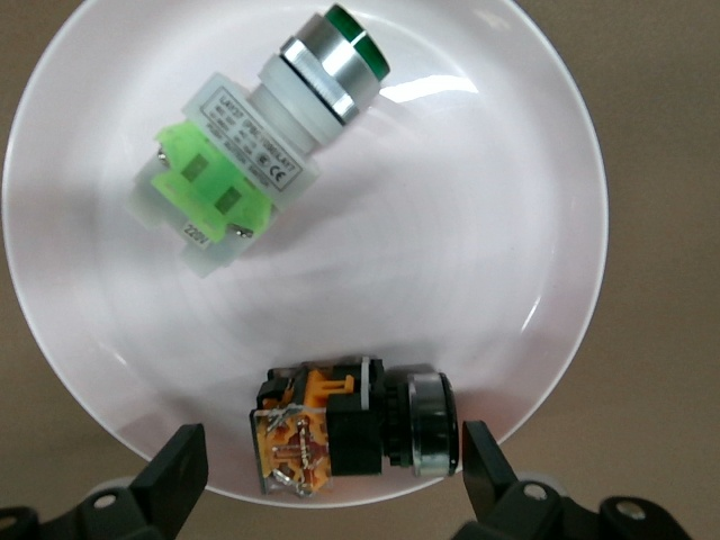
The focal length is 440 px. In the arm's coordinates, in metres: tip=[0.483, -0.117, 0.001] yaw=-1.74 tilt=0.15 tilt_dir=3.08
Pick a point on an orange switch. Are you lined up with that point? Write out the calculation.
Orange switch: pixel (356, 426)
Going straight down, the gripper lands at: (333, 430)
Offset right in the picture: about 0.007 m
Offset up in the picture: about 0.015 m
Picture right, in the arm's axes = (cos(yaw), sin(yaw)) = (cos(-1.74), sin(-1.74)) = (-0.168, -0.986)
Picture up, in the arm's axes = (-sin(yaw), cos(yaw)) = (0.986, -0.168)
Move = offset right * picture right + offset up * picture up = 0.007 * (-0.168, -0.986) + 0.015 * (0.986, -0.168) = (0.014, -0.009) m
Goal = tip + move = (0.483, -0.117) + (0.014, -0.009) = (0.497, -0.126) m
Distance to move = sqrt(0.014^2 + (-0.009)^2) = 0.017 m
Lined up (within 0.02 m)? 0.017 < 0.02, so yes
